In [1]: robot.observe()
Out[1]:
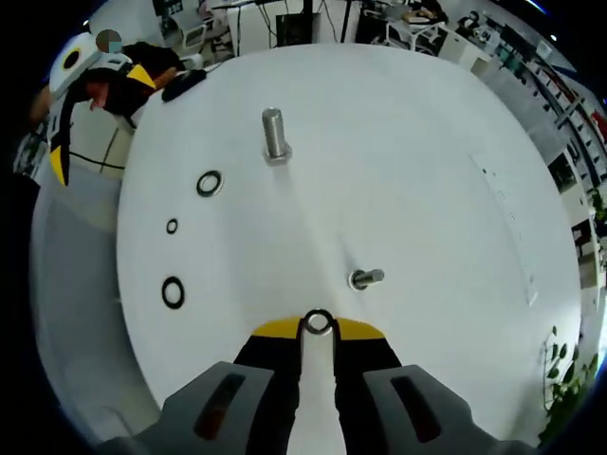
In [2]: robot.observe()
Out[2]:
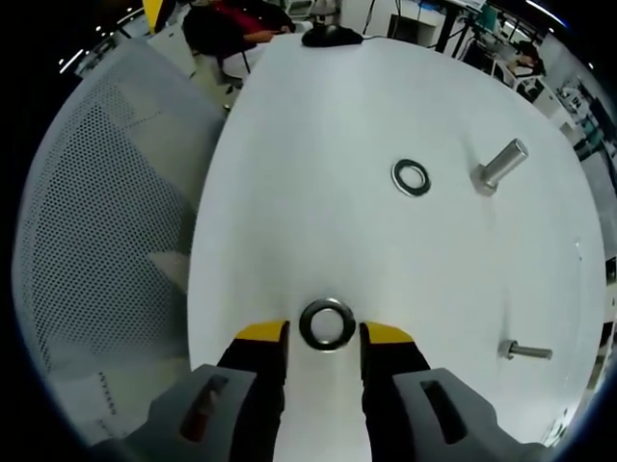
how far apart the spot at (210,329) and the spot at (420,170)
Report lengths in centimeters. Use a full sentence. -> The distance of the spot at (210,329) from the spot at (420,170) is about 20.4 cm.
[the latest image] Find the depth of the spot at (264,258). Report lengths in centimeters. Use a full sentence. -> The spot at (264,258) lies at roughly 13.2 cm from the camera.
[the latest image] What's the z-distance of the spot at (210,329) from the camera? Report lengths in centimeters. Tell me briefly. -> The spot at (210,329) sits 11.8 cm from the camera.
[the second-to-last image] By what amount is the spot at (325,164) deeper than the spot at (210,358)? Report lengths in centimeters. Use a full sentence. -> The spot at (325,164) is farther from the camera than the spot at (210,358) by 7.0 cm.
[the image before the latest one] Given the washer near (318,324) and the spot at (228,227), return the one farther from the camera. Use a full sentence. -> Between the washer near (318,324) and the spot at (228,227), the object deeper in the scene is the spot at (228,227).
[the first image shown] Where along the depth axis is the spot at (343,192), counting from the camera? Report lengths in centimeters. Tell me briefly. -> The spot at (343,192) is at a depth of 21.0 cm.
